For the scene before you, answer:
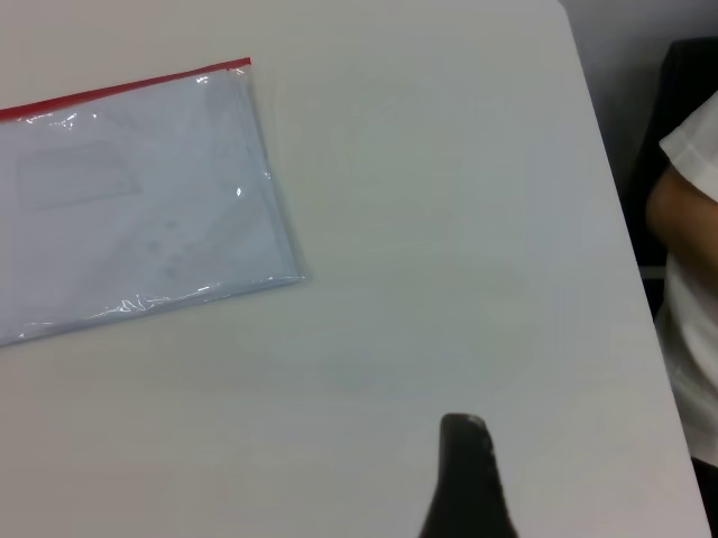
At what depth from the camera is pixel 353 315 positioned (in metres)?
0.520

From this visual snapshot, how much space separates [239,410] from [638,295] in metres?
0.325

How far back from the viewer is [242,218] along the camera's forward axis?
0.557 metres

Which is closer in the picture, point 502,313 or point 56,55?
point 502,313

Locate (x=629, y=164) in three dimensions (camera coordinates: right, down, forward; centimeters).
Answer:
(42.2, -16.9, 104.9)

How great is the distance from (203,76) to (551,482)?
453mm

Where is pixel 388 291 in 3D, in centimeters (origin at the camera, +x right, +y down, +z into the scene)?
(2.8, 1.4, 53.3)

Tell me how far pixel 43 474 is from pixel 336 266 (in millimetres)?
250

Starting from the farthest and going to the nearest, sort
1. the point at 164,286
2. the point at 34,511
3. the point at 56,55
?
1. the point at 56,55
2. the point at 164,286
3. the point at 34,511

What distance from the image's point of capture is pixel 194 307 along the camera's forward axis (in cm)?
51.3

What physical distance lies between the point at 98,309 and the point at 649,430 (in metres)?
0.408

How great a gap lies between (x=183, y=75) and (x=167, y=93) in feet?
0.084

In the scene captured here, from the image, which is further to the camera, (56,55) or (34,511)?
(56,55)

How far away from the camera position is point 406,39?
26.65 inches

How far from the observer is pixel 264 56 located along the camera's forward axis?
0.650m

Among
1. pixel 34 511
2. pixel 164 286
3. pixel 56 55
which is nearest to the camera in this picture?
pixel 34 511

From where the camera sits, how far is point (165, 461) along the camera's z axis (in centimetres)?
45.5

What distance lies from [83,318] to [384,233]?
0.239 meters

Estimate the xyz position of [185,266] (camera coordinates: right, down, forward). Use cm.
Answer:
(-13.0, -0.7, 53.0)

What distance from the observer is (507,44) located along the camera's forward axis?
685 millimetres

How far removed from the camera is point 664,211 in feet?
2.217

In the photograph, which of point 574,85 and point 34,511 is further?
point 574,85

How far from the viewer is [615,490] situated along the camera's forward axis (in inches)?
18.44
